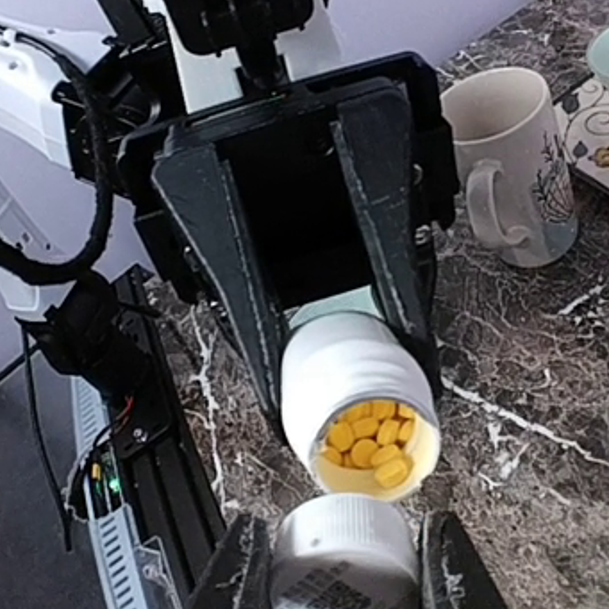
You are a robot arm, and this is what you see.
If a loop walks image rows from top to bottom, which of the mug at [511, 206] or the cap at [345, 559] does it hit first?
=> the mug
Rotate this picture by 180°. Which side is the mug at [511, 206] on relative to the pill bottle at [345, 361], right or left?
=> left
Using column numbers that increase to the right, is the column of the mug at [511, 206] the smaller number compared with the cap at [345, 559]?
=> no
